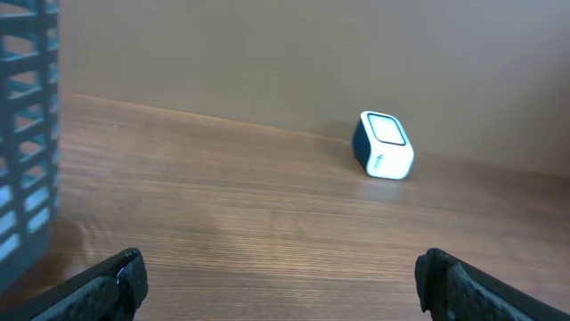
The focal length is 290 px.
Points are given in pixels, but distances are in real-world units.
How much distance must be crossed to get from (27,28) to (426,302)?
24.1 cm

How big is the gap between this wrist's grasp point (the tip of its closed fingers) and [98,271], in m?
0.05

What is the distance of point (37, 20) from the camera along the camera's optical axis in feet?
0.56

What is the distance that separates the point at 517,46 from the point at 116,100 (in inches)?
33.03

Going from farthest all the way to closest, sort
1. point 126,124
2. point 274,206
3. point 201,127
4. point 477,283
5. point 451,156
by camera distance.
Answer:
point 451,156 > point 201,127 > point 126,124 > point 274,206 > point 477,283

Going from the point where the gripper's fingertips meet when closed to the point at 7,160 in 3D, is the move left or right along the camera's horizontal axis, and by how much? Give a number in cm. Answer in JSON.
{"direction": "left", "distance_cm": 17.3}

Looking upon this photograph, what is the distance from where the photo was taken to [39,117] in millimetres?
195

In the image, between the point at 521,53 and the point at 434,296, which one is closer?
the point at 434,296

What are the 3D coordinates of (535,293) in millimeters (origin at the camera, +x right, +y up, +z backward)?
(326, -173, -374)

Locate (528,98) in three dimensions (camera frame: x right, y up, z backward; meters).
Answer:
(0.570, 0.148, -0.671)

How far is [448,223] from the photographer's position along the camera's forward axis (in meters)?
0.47

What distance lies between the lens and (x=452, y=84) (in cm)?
63.4

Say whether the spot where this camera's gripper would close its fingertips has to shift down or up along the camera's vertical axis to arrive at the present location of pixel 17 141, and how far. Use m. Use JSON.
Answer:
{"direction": "up", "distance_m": 0.047}

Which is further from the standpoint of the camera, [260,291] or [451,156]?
[451,156]

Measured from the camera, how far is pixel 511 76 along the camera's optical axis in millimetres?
637

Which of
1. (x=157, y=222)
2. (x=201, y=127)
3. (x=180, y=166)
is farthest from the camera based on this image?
(x=201, y=127)

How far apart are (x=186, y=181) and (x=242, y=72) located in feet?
0.90

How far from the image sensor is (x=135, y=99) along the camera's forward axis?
585 mm

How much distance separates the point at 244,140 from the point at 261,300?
33.2 cm

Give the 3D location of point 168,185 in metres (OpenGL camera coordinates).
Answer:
(-0.160, -0.032, -0.393)

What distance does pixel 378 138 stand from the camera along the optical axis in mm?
542

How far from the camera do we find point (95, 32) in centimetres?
51.7

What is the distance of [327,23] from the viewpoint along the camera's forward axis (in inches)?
21.46

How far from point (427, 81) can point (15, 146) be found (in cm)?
67.3

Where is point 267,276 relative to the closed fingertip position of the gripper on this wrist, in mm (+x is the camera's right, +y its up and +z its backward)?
(-18, -87, -207)

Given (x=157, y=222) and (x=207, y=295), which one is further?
(x=157, y=222)

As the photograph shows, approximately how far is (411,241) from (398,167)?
17.3 centimetres
